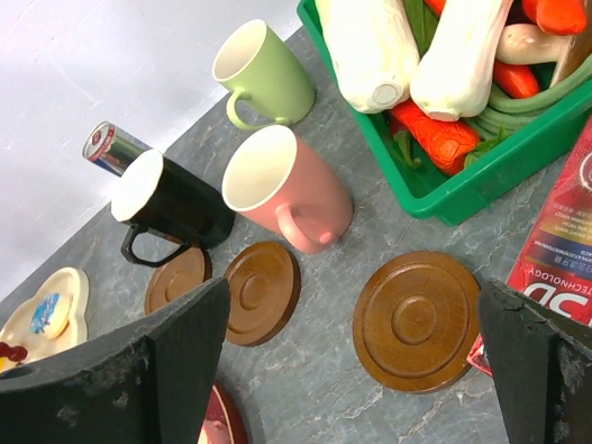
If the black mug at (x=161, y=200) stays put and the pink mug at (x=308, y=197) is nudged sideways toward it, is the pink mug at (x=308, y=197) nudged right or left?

left

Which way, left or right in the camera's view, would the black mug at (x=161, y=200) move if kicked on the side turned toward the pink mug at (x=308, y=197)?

left

